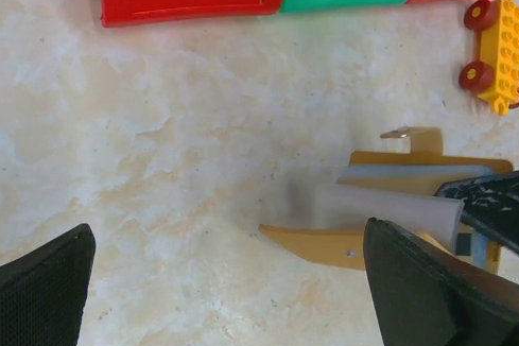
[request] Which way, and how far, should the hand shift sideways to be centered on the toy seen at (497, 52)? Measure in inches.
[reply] Right by 9.3 in
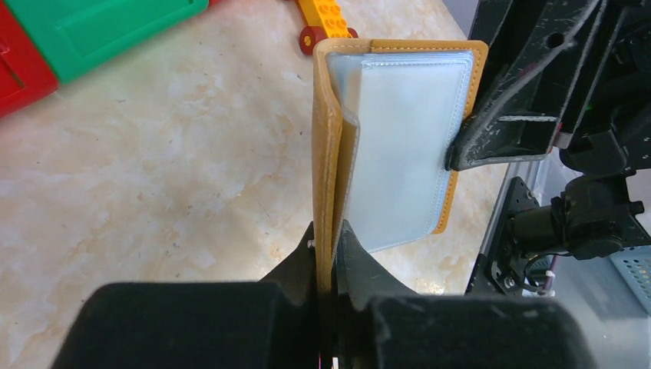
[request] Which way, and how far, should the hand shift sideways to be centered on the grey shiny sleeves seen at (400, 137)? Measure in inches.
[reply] Right by 1.2 in
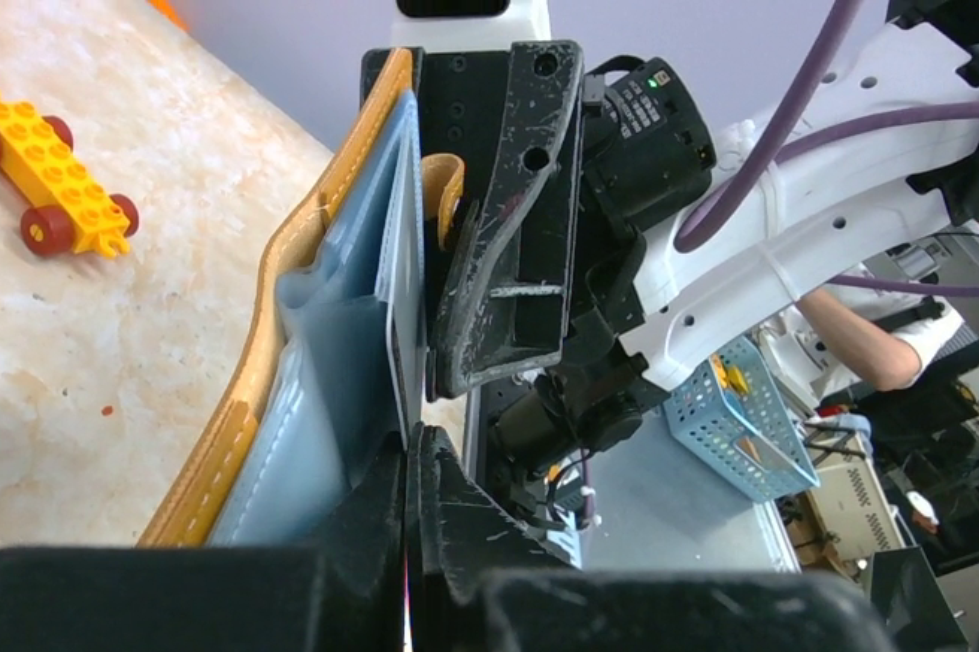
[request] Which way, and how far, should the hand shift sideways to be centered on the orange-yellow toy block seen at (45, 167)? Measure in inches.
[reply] Left by 8.3 in
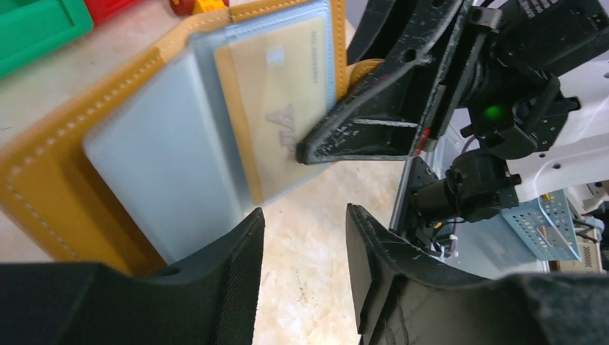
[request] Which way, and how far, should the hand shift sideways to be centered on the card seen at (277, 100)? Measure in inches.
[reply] Left by 0.6 in
